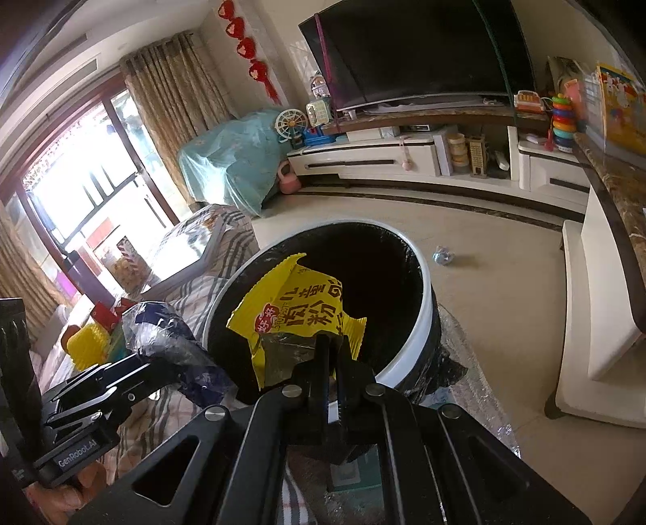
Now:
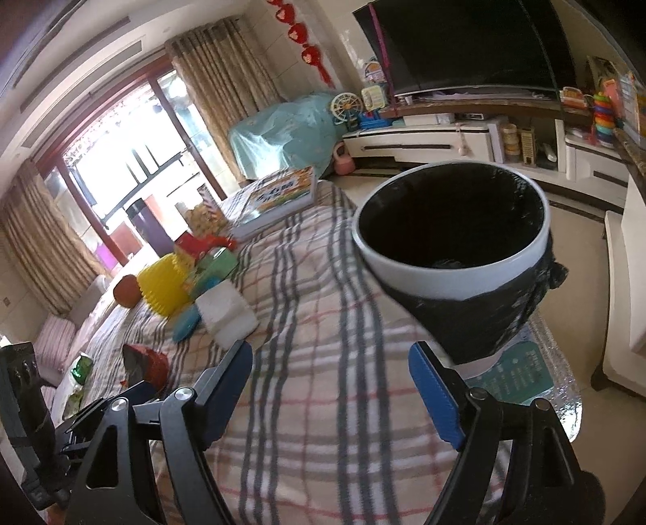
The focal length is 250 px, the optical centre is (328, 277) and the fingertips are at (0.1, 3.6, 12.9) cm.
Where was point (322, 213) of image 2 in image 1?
[205, 286]
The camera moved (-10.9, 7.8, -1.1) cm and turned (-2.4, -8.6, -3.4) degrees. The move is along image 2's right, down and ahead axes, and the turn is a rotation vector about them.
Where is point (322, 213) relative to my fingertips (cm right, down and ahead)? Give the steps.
Match in image 1: (205, 286)
Lens distortion: too large to triangulate
Depth by eye ~ 33.5 cm
Right of the camera ~ -0.8 cm
Down from the camera ~ -8.8 cm
From the fingertips = (right, down, depth) - fingertips = (-0.8, -8.8, 33.5) - (0.1, 3.6, 12.9) = (-0.9, -12.4, 20.6) cm
Between the fingers? no
